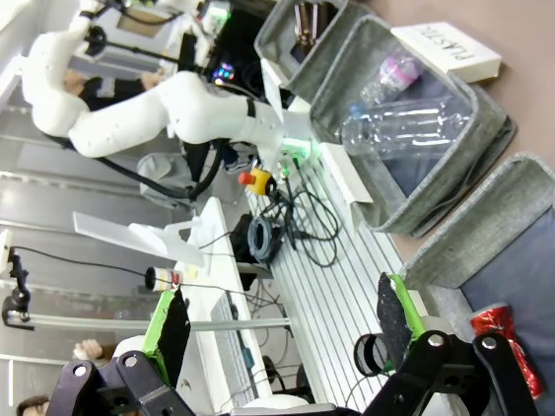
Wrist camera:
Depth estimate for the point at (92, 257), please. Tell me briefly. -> The point at (92, 257) has a depth from the camera of 274.3 cm.
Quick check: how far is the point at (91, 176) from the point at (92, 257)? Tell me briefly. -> Measured point to point, the point at (91, 176) and the point at (92, 257) are 91.4 cm apart.
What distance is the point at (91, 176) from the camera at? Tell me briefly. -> The distance from the camera to the point at (91, 176) is 322.1 cm.
